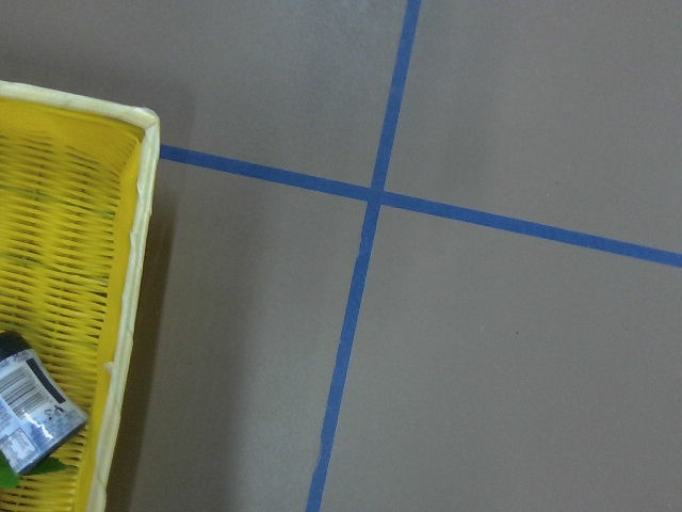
Please report the distance between the lens and the spot at pixel <336, 218>.
Answer: I'd say 36.4 cm.
Tell me the distance from the viewpoint to the spot at pixel <192, 368>.
Answer: 35.7 cm, roughly.
What distance separates the spot at pixel <168, 73> from the spot at pixel <136, 294>?
Answer: About 16.9 cm apart.
Tell me the distance between the camera and the spot at pixel <168, 73>.
Answer: Its depth is about 35.4 cm.
